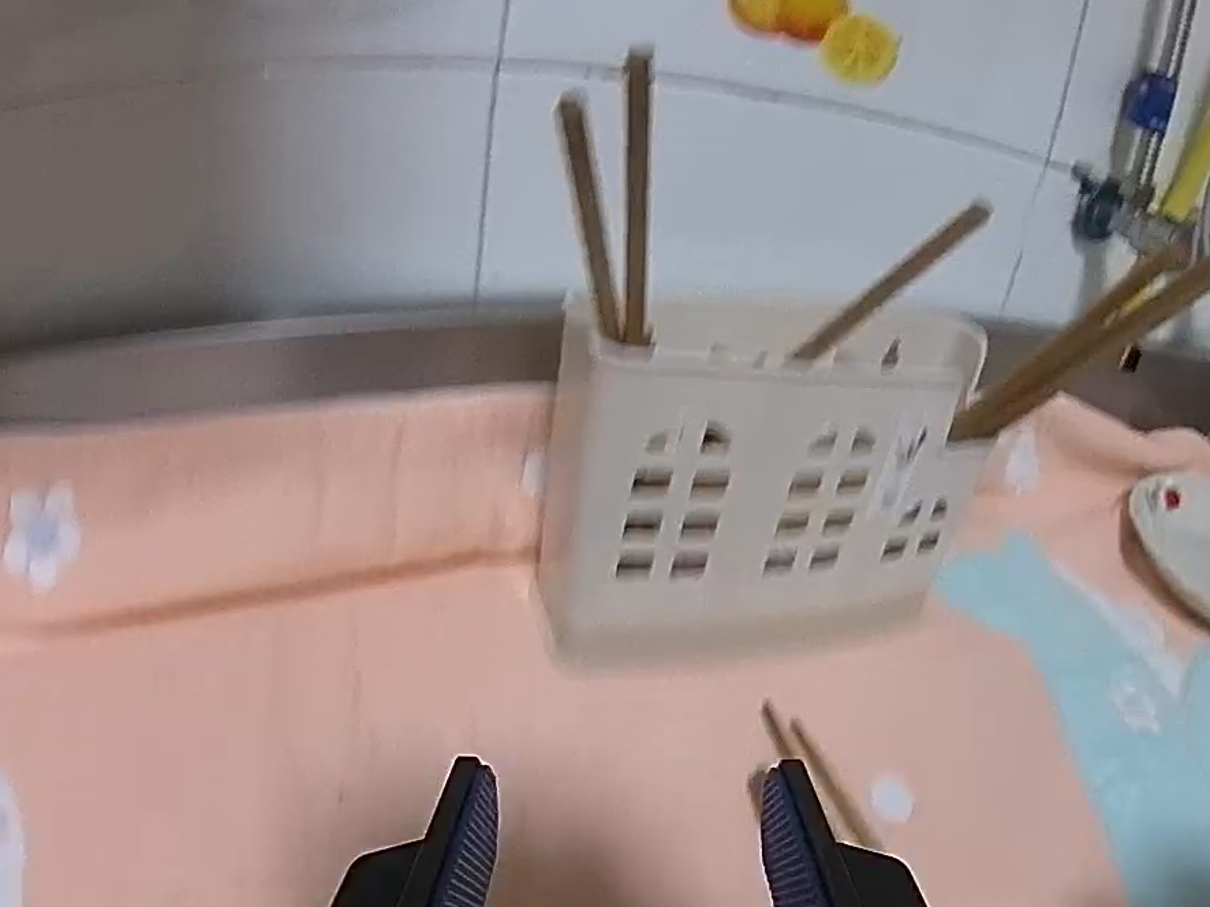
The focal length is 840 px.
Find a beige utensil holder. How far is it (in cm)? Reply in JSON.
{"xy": [729, 497], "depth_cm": 31.5}
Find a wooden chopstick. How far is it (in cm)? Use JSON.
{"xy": [593, 220], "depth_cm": 22.7}
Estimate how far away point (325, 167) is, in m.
0.308
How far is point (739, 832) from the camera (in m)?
0.298
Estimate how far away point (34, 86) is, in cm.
23.3
